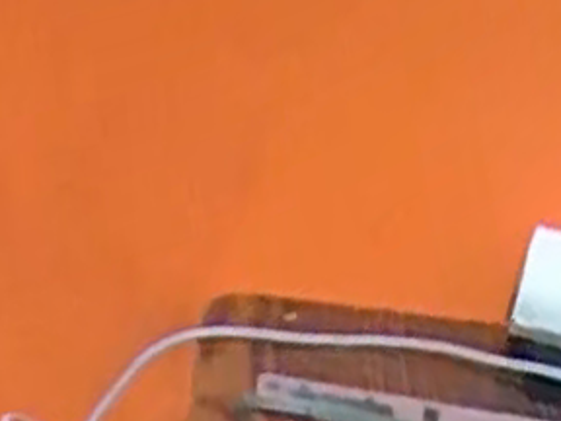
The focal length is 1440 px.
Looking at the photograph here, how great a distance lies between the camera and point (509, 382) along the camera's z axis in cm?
51.6

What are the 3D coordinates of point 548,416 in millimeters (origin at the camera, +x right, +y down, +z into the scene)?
(94, 72, 502)

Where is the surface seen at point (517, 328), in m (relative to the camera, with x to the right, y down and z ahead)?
(0.087, 0.043, 0.525)

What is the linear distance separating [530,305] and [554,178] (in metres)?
0.108

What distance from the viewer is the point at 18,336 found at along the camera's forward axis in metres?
0.632

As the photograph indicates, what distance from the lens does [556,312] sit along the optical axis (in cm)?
52.5

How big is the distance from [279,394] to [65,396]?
0.683ft

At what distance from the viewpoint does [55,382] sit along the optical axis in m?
0.665

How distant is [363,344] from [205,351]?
0.065 metres

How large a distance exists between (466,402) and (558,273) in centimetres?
6.0

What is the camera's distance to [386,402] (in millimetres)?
489

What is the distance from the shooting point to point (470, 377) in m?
0.516

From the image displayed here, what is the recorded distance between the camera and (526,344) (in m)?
0.524

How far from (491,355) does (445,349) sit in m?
0.018

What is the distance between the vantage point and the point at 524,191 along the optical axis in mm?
622

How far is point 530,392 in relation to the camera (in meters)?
0.512

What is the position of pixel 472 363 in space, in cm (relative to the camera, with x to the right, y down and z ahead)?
(7.0, 5.6, 52.1)

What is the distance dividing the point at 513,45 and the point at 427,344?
120 millimetres
